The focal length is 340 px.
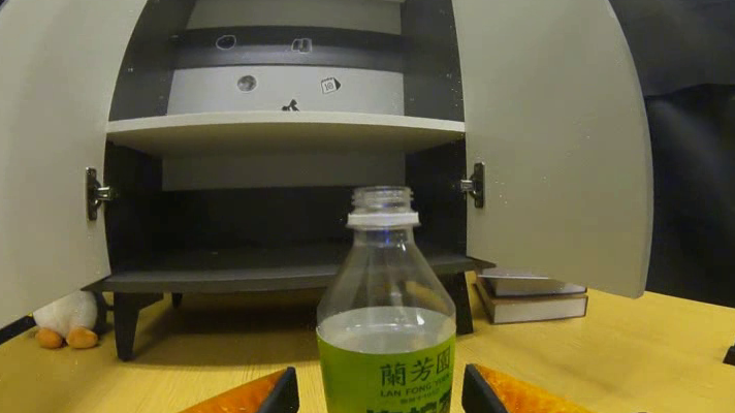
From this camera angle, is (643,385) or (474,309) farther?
(474,309)

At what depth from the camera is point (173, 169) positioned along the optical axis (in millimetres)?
555

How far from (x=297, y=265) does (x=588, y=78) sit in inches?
16.33

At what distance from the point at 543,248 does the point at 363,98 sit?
1.728ft

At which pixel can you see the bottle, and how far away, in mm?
(387, 369), 109 mm

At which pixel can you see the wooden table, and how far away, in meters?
(631, 358), 0.305 meters

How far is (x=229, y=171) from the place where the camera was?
0.591 meters

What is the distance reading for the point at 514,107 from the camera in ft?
1.109

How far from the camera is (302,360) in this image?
39.6 cm

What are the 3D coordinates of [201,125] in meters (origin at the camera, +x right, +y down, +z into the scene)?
(-0.188, -0.106, 0.335)

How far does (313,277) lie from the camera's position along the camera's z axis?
0.380 meters

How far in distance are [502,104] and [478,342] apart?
369 millimetres

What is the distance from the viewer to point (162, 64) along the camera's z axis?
469 mm

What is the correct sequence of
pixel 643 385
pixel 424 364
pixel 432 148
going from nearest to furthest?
pixel 424 364 → pixel 643 385 → pixel 432 148

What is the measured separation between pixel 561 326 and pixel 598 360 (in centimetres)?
12.5

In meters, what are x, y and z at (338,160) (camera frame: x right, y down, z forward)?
(-0.059, -0.103, 0.654)

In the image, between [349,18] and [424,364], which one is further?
[349,18]

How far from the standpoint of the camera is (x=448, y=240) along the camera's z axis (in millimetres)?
482

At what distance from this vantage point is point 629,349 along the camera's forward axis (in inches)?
13.02
